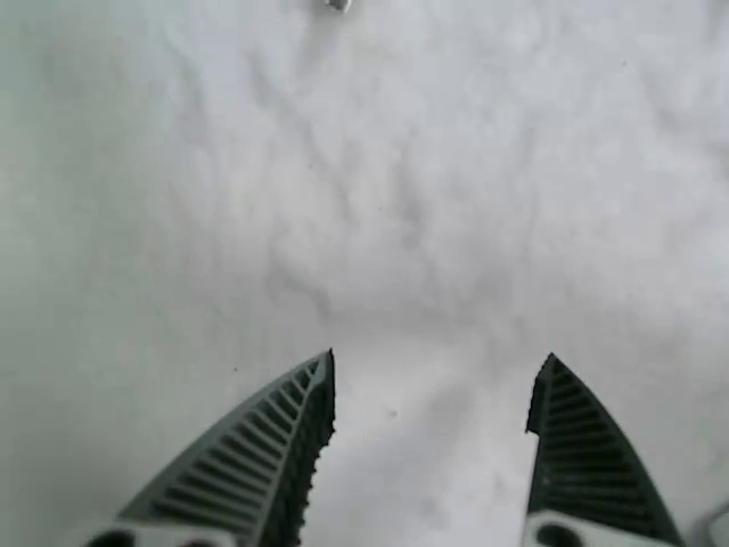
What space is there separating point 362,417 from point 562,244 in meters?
0.068

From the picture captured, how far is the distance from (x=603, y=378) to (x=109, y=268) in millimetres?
132

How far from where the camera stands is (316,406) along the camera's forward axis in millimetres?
109

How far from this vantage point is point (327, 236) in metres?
0.132

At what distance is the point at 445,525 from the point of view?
143mm

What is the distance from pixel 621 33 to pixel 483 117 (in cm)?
3.4

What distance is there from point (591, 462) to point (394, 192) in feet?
0.237

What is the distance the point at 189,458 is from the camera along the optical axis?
9.0 centimetres

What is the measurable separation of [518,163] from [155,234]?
94 millimetres

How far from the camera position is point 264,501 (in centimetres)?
8.4

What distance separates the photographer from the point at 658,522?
7.4cm

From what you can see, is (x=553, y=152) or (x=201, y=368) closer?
(x=553, y=152)

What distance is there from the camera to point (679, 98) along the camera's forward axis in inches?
4.58

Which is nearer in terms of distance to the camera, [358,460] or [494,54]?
[494,54]

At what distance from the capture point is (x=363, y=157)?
128 mm

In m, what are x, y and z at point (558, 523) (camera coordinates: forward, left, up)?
(0.073, -0.029, -0.036)

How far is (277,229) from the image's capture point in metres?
0.134

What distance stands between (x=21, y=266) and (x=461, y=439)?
0.426ft

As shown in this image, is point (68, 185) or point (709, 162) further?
point (68, 185)

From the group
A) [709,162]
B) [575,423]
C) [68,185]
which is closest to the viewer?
[575,423]

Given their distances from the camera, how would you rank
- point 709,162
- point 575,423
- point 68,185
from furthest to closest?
point 68,185, point 709,162, point 575,423

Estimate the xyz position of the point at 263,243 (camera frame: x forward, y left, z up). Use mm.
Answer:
(135, 23, 6)

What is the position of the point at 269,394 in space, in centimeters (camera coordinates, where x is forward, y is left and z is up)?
(10.6, 1.7, -2.6)
